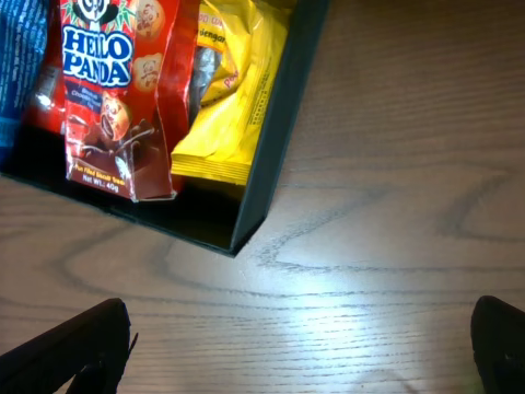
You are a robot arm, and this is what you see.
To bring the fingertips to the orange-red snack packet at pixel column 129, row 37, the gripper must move 8.4 cm to the left, 7.0 cm up and 12.2 cm forward.
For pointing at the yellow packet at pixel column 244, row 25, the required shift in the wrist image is up.
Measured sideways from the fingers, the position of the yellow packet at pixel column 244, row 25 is 2.7 cm to the left.
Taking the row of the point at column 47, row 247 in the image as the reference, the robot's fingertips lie below it.
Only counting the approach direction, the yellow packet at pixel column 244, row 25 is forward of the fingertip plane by 12.9 cm.
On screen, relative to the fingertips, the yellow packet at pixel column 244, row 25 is higher.
